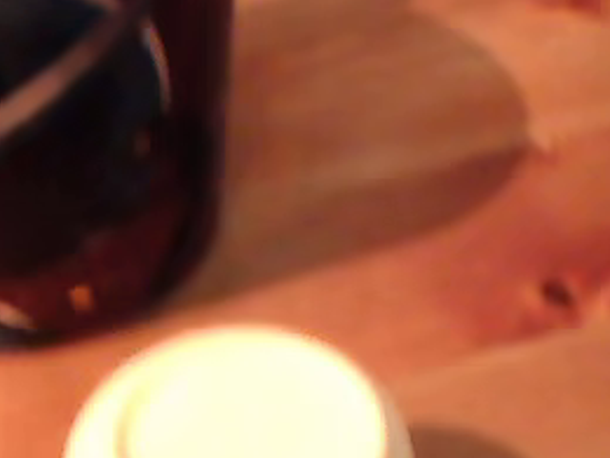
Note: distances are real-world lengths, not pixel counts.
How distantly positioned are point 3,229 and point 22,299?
16mm

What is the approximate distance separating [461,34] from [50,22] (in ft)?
0.435

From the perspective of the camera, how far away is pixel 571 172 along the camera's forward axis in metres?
0.207

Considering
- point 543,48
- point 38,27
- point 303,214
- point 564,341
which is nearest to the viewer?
point 38,27

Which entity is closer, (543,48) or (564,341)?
(564,341)

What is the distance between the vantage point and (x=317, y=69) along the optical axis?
0.230m

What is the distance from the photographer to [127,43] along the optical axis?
0.135 meters

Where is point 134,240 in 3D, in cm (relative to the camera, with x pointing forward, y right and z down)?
(16.1, -2.6, 0.2)

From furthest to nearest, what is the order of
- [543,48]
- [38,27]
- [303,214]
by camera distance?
[543,48] → [303,214] → [38,27]

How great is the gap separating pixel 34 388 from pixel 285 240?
5.2 cm

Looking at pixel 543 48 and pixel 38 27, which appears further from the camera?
pixel 543 48

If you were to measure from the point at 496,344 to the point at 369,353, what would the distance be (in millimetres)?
21

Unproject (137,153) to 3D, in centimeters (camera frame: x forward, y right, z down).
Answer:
(14.9, -2.3, -1.0)

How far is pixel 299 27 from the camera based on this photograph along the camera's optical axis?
0.242 m

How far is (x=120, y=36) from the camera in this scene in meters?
0.134

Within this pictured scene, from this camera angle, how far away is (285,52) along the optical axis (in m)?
0.234

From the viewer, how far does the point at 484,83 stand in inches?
8.97

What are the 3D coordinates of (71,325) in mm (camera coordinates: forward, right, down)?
(167, -37, 15)

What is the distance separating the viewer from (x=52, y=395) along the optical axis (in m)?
0.164

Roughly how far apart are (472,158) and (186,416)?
0.376ft

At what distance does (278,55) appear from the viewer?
9.18 inches

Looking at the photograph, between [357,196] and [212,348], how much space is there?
0.089 metres
